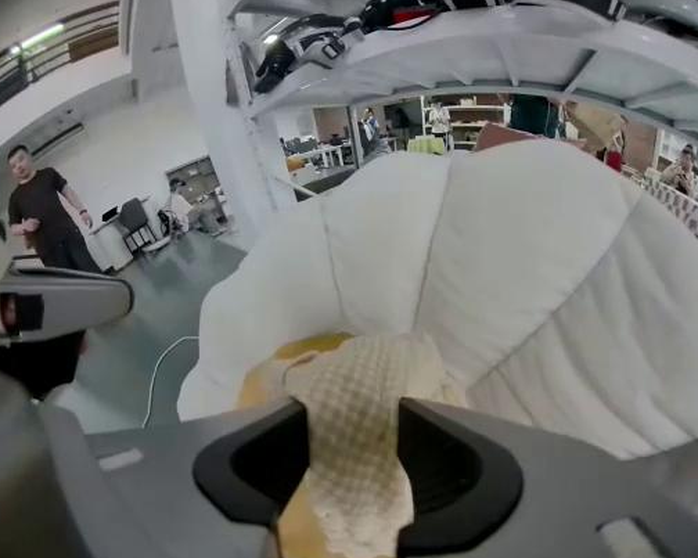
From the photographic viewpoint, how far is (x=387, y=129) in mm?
4581

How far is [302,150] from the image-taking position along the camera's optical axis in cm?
429.4

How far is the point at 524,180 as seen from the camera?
0.191m

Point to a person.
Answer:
(43,204)

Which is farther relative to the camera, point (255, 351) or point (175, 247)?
point (175, 247)

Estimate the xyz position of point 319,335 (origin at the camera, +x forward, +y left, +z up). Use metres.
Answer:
(0.394, 0.058, -0.110)

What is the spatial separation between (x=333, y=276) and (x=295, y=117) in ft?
19.366

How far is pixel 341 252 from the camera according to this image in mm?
371

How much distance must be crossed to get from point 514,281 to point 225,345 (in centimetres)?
48.6

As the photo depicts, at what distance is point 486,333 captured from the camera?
0.217 meters

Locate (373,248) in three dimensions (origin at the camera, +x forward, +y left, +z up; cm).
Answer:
(33.5, -3.9, 4.9)

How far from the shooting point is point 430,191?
28.5 cm

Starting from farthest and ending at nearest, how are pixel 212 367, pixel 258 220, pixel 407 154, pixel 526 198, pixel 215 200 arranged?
pixel 215 200 → pixel 258 220 → pixel 212 367 → pixel 407 154 → pixel 526 198

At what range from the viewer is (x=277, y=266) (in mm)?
395

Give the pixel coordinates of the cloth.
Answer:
[355, 391]

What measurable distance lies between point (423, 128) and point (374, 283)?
516.0 centimetres

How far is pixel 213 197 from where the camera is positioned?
319.9cm

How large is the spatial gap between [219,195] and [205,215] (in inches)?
28.86

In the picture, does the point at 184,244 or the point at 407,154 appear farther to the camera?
the point at 184,244
